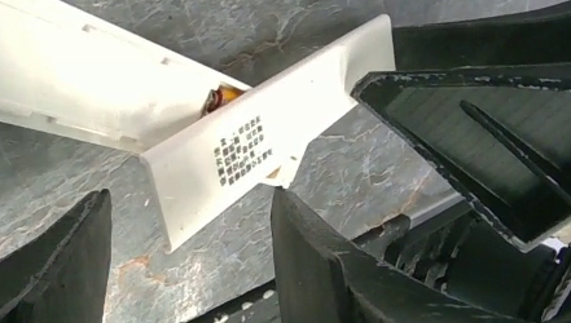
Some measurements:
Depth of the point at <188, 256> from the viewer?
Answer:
214 mm.
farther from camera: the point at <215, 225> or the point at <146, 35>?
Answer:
The point at <215, 225>.
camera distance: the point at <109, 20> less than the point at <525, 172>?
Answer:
Yes.
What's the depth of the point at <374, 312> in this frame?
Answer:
77 mm.
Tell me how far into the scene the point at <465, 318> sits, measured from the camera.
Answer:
75 mm.
